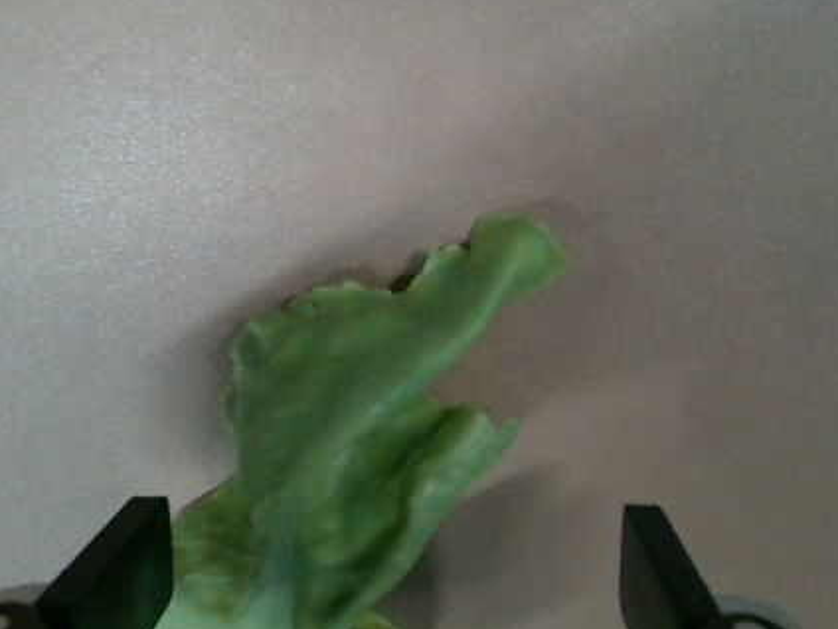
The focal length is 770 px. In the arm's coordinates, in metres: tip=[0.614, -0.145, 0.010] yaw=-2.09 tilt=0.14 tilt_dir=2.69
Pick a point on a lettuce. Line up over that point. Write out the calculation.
Lettuce: at (350, 463)
Spot straight below the gripper: (399, 505)
Gap right in the image ≈ -0.007 m
Gap up in the image ≈ 0.026 m
Image right, in the arm's axes = (cos(yaw), sin(yaw)) = (cos(-2.09), sin(-2.09)) = (-0.496, -0.868)
Image up, in the arm's axes = (-sin(yaw), cos(yaw)) = (0.868, -0.496)
Move = gap right × image right + gap up × image up = -0.007 × (-0.496, -0.868) + 0.026 × (0.868, -0.496) = (0.026, -0.007) m
Goal = tip + move = (0.614, -0.145) + (0.026, -0.007) = (0.640, -0.152) m
Length of the move = √(0.026² + (-0.007)²) = 0.027 m
Lined up already (within 0.02 m)? 0.027 ≥ 0.02, so no
